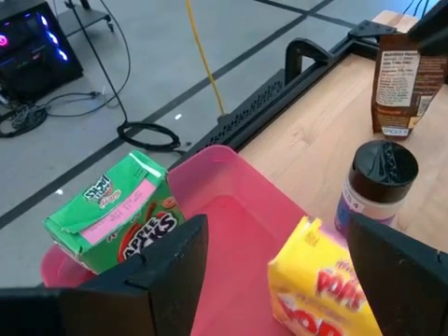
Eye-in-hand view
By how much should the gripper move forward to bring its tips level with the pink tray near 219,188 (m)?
0.209 metres
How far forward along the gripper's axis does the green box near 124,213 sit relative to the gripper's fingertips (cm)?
7.9 centimetres
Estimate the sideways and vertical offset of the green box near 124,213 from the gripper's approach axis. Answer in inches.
left: 3.6 inches, then down: 1.5 inches
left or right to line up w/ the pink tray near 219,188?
left
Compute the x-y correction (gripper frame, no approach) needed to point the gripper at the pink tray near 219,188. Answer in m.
left: 0.042 metres, then down: 0.075 metres
